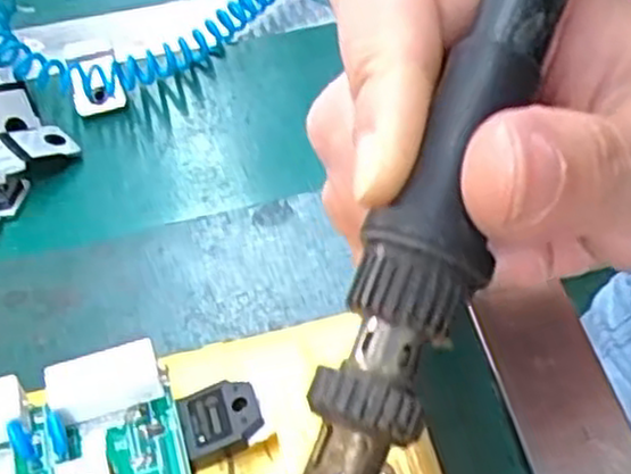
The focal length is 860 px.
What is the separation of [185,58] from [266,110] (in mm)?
34

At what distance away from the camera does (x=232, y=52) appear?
290mm

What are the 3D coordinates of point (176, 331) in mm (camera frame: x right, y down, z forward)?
(-36, 25, 225)

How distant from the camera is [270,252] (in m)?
0.238

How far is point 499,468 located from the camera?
0.627ft

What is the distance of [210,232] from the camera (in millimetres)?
245

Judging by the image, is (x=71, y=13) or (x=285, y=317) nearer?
(x=285, y=317)

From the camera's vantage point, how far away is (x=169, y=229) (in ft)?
0.812

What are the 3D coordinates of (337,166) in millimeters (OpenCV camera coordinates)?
(4, -14, 164)

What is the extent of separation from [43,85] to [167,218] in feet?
0.220

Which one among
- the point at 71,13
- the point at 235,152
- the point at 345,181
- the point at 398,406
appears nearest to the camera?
the point at 398,406

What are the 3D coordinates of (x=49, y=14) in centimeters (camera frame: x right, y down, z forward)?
(-9.3, -7.8, 30.2)

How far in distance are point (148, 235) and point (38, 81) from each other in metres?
0.071

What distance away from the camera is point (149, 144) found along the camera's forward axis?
10.81 inches

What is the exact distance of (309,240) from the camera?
0.240m

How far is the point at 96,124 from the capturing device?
0.922 feet

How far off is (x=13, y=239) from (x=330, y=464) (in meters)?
0.154

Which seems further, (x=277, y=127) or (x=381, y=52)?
(x=277, y=127)

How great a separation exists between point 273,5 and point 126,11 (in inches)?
2.07

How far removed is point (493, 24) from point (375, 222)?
41mm

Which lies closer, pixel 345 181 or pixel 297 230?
pixel 345 181

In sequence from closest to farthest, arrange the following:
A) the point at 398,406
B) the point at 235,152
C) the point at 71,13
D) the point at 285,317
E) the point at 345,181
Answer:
the point at 398,406
the point at 345,181
the point at 285,317
the point at 235,152
the point at 71,13

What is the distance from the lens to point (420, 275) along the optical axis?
0.134 meters
